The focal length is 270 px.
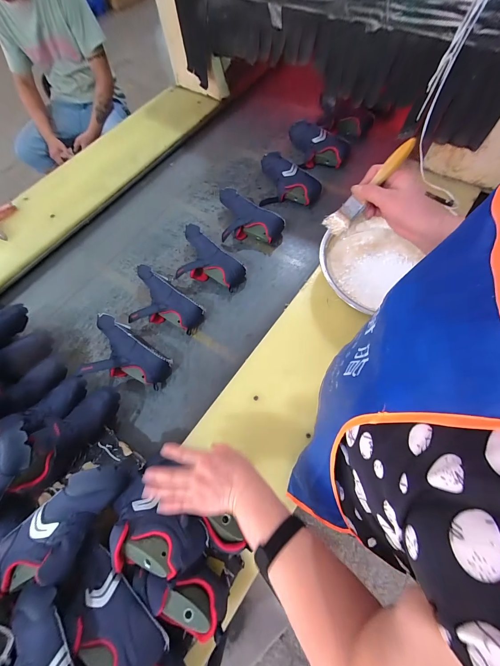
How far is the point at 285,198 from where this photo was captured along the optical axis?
94.4 cm

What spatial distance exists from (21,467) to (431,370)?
0.655 m

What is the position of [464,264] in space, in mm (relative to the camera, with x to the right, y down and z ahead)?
(136, -43, 170)

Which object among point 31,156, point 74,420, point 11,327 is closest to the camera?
point 74,420

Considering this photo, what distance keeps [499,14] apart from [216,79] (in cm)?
94.5

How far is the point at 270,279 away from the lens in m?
0.822

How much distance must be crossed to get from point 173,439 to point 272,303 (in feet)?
1.471

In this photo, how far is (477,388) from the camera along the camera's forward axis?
15.3 cm

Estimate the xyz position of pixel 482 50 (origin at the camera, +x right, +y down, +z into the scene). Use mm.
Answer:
(533, -648, 614)

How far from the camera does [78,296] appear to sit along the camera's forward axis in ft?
2.775

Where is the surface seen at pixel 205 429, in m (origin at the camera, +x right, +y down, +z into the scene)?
(-0.097, 0.211, 0.585)

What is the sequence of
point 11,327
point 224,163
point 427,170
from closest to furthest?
point 11,327
point 427,170
point 224,163

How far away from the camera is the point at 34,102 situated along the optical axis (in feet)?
4.897

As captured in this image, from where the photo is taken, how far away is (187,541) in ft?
1.398

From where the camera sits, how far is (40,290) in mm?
871

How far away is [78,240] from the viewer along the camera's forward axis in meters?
0.966

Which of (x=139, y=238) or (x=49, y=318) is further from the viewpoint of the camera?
(x=139, y=238)

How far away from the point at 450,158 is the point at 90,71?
1.863 m

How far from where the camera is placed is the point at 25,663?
34.3 centimetres

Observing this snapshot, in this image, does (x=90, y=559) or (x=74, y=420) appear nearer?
(x=90, y=559)

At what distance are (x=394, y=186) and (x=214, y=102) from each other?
4.126ft

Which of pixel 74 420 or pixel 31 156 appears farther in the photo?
pixel 31 156

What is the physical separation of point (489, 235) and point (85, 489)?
0.612 m
